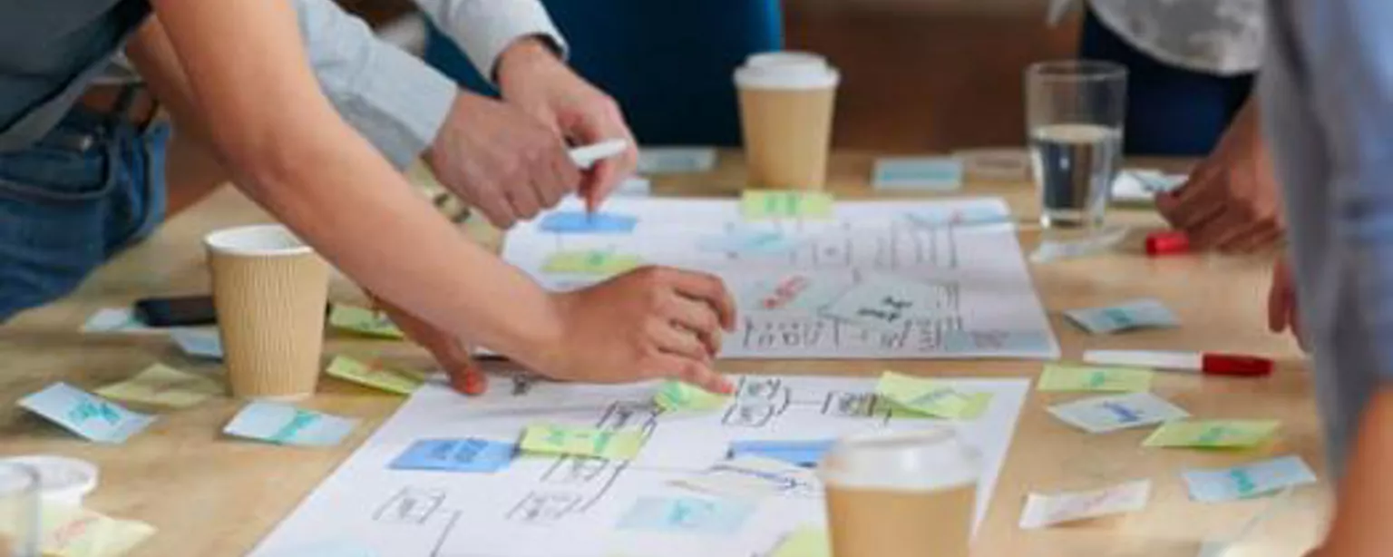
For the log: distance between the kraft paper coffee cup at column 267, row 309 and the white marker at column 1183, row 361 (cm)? 65 centimetres
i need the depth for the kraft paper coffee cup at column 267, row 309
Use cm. 244 centimetres
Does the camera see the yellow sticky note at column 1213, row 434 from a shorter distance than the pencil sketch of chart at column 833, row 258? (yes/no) yes
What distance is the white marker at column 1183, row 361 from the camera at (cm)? 250 centimetres
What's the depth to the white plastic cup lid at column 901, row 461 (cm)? 192 centimetres
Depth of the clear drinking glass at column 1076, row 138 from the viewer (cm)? 296 centimetres
